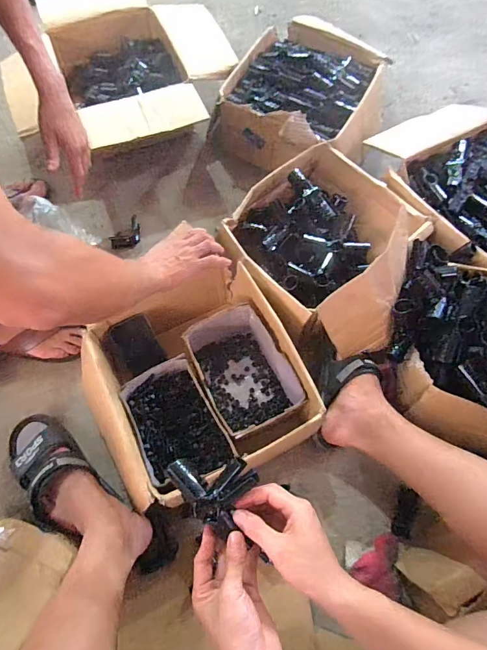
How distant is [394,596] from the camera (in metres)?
0.55

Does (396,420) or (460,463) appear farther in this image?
(396,420)

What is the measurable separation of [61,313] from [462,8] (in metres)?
1.70

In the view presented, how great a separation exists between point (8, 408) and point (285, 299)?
1.883 feet

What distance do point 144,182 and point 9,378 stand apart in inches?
21.88

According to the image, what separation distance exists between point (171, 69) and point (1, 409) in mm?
911

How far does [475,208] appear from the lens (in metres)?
0.81

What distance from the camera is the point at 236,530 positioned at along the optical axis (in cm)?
40.8

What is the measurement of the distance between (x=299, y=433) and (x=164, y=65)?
3.227 ft

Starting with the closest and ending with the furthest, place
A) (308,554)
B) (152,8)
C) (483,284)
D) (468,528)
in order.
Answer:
(308,554) → (468,528) → (483,284) → (152,8)

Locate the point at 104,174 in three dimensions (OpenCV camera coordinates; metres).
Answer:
(-0.345, -0.364, 0.957)

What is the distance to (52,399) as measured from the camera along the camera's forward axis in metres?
0.72

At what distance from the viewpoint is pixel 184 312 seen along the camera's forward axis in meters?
0.74

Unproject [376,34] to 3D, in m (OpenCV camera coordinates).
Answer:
(0.412, -0.897, 1.284)

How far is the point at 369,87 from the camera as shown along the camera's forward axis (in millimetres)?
945

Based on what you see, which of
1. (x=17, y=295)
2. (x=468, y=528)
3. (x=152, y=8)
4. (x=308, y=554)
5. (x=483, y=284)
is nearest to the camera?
(x=17, y=295)

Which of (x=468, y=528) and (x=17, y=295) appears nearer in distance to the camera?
(x=17, y=295)

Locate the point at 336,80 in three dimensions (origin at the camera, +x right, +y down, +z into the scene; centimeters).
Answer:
(21.7, -56.8, 95.3)

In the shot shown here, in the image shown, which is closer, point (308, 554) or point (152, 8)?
point (308, 554)

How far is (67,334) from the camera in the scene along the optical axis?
0.72m

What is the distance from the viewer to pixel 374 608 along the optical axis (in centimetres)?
36.0

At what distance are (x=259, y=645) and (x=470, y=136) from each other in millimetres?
1043

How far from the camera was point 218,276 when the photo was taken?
2.553ft
